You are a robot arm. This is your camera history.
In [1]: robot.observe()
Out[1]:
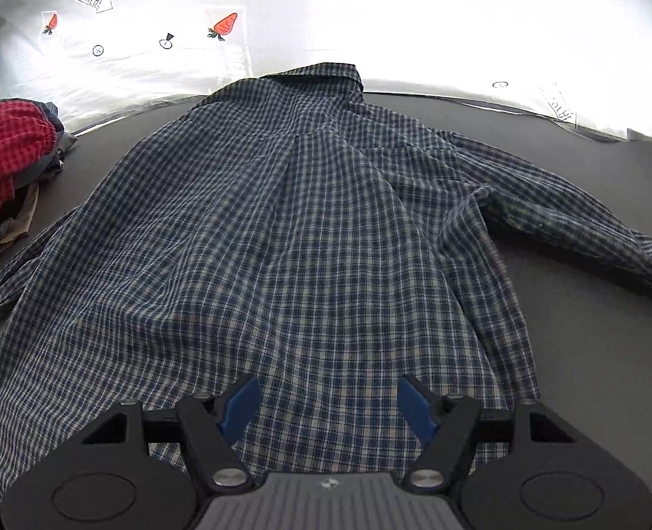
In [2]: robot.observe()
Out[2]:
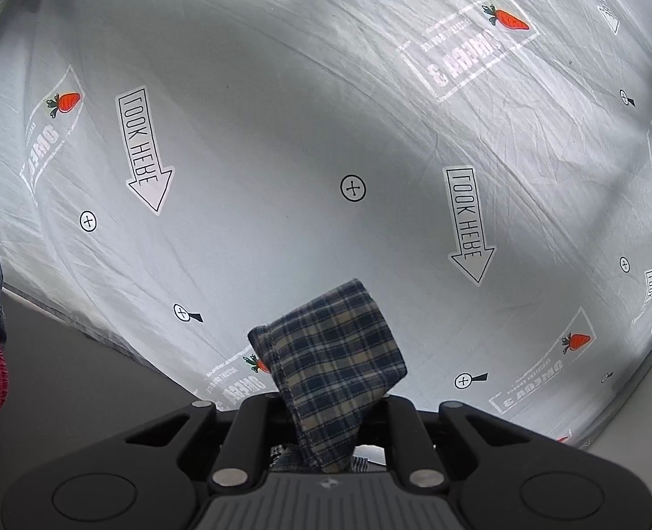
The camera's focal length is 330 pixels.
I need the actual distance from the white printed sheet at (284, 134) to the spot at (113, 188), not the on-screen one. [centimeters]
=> Around 22.4 cm
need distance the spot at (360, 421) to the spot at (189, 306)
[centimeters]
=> Around 36.3 cm
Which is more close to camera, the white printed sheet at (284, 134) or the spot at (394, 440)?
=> The spot at (394, 440)
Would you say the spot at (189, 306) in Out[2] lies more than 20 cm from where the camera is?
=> Yes
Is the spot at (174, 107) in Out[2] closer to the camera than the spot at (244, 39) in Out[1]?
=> Yes
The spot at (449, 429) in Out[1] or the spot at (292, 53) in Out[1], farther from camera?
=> The spot at (292, 53) in Out[1]
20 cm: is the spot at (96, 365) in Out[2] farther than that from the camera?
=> Yes
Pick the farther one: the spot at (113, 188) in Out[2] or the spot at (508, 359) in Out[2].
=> The spot at (508, 359) in Out[2]
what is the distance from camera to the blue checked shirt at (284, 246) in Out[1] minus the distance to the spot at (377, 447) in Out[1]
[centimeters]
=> Around 11.0 cm
